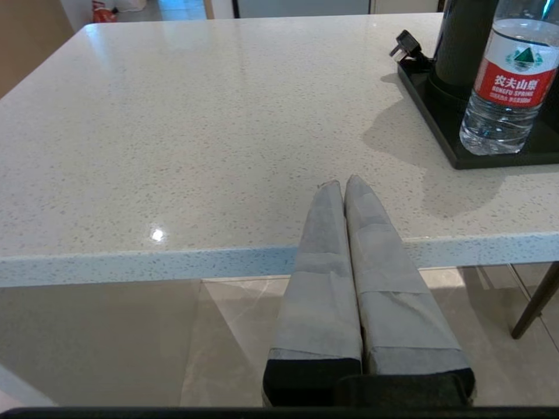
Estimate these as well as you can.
The estimated depth of pixel (x=558, y=222) from the camera is 0.291 m.
Checking pixel (x=21, y=370) against pixel (x=251, y=286), the farther from the camera turns out to be pixel (x=251, y=286).
In camera coordinates, the kettle tray at (x=435, y=124) has a depth of 0.382 m.
How much farther pixel (x=246, y=362) is than pixel (x=59, y=104) from the camera: 0.695 m.
Pixel (x=227, y=40) appears at a camera distance of 0.596 m.
